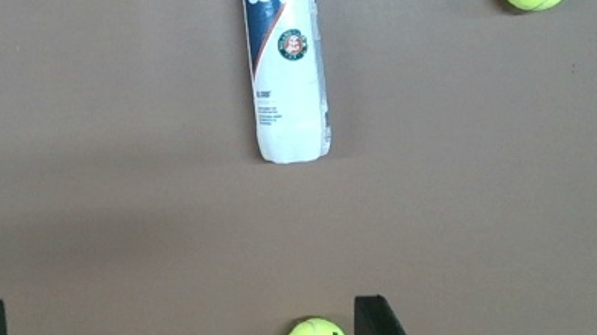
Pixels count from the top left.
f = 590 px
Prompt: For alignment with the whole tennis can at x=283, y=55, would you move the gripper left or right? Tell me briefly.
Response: Going by the photo, right.

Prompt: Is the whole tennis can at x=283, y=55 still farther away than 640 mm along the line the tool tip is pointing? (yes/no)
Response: no

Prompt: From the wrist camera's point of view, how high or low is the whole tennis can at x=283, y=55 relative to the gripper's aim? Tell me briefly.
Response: Jog 46 mm up.

